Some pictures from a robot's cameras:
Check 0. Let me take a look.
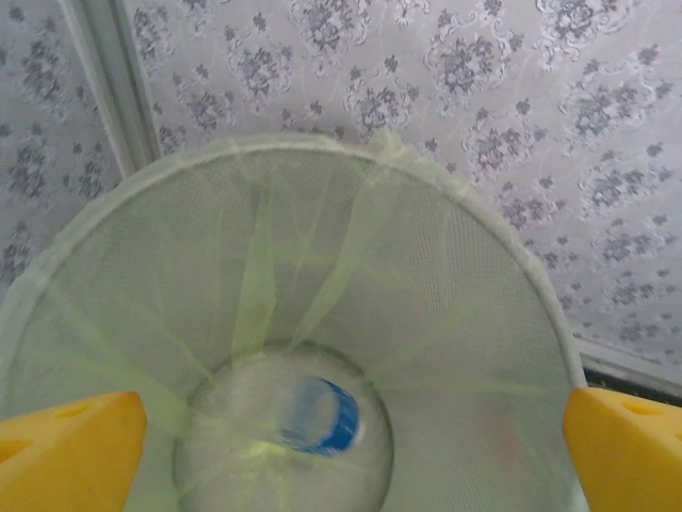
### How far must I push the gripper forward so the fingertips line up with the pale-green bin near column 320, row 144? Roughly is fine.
8 inches

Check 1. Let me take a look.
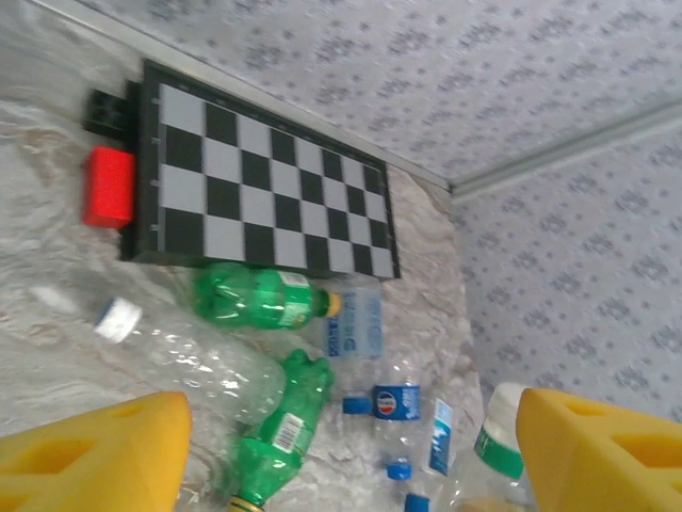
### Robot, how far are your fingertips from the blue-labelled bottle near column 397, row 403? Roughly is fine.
18 inches

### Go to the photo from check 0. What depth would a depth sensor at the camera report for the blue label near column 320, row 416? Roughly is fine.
17 inches

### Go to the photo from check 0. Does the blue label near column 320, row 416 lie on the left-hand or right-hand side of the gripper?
left

